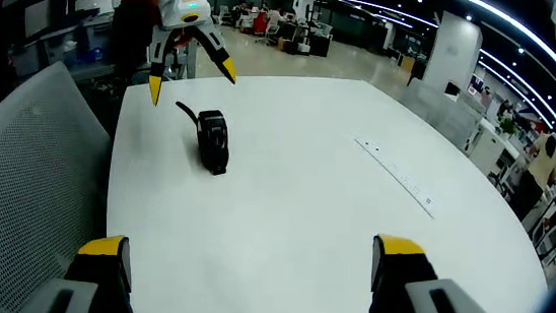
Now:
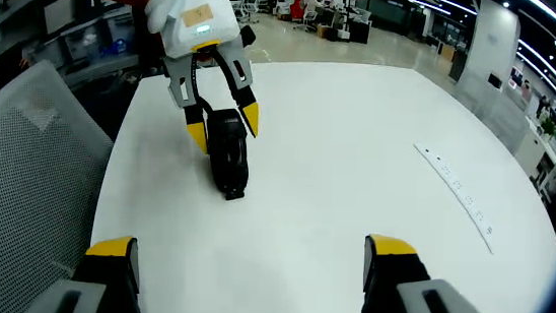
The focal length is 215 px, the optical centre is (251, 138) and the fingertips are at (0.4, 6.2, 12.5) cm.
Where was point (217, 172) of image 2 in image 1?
[207, 156]
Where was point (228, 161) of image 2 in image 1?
[216, 144]
